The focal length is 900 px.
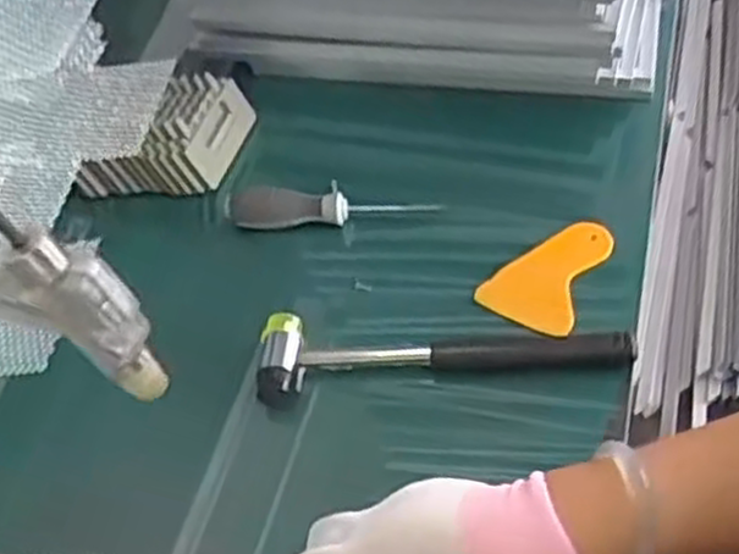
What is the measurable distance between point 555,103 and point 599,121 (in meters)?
0.039

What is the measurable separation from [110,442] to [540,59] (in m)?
0.564

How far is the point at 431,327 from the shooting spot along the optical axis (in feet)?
3.345

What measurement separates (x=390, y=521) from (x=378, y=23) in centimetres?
40.4

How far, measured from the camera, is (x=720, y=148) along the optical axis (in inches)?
34.79

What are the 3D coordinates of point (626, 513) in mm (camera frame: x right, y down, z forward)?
(133, 122, 445)

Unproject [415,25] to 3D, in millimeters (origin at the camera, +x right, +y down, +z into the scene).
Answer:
(38, -189, 702)

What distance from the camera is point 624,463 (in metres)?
0.454

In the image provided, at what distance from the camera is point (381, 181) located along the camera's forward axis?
863mm

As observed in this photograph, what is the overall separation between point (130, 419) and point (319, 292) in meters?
0.230

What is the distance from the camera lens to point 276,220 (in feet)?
2.253

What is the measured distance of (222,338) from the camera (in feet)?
3.370

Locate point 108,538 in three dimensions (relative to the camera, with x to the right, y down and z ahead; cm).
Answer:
(-26.1, 26.8, 94.5)

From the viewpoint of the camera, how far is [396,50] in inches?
28.52

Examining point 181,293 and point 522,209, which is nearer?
point 522,209

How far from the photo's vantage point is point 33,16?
30.92 inches

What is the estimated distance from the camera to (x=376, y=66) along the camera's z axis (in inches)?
29.29

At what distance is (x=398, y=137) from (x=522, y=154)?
4.27 inches

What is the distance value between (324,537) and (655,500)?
17.9 cm
